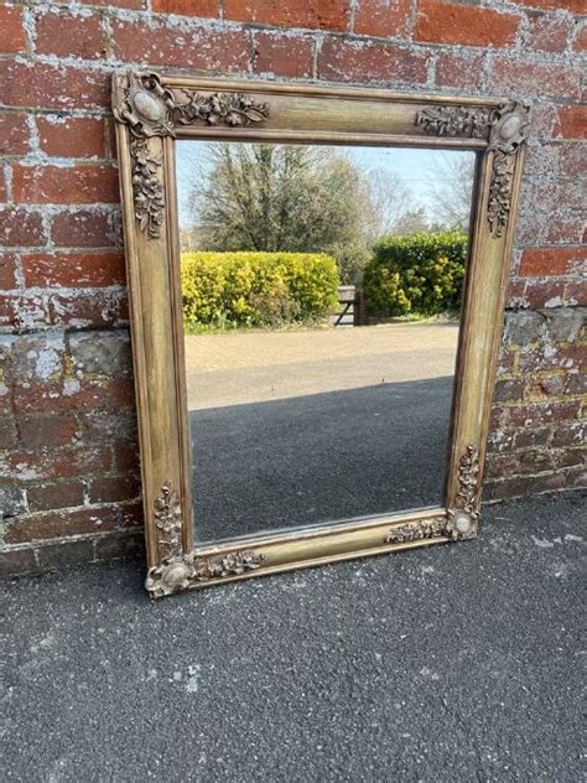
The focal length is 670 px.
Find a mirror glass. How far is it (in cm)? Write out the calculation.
Location: (317, 330)
Opposite edges: (302, 523), (336, 148)
Size in pixels = √((336 − 302)² + (523 − 148)²) = 377 px
Real size ≈ 70.1 cm
Distance = focal length × real size ÷ size in pixels = 670 × 70.1 ÷ 377 = 124.6 cm
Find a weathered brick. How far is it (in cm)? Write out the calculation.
Location: (182, 46)
Opposite edges: (113, 40), (249, 53)
Size in pixels = √((249 − 113)² + (53 − 40)²) = 137 px
Real size ≈ 21.5 cm
Distance = focal length × real size ÷ size in pixels = 670 × 21.5 ÷ 137 = 105.1 cm
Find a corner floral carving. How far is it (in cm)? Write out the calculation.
Location: (164, 122)
Opposite edges: (135, 217), (197, 92)
Size in pixels = √((197 − 135)² + (217 − 92)²) = 140 px
Real size ≈ 21.5 cm
Distance = focal length × real size ÷ size in pixels = 670 × 21.5 ÷ 140 = 102.9 cm
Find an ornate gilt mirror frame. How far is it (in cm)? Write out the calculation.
Location: (161, 297)
Opposite edges: (265, 573), (325, 89)
Size in pixels = √((325 − 265)² + (573 − 89)²) = 488 px
Real size ≈ 83.9 cm
Distance = focal length × real size ÷ size in pixels = 670 × 83.9 ÷ 488 = 115.2 cm
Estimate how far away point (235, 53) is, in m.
1.07
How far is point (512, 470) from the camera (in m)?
1.53
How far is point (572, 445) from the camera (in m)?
1.57
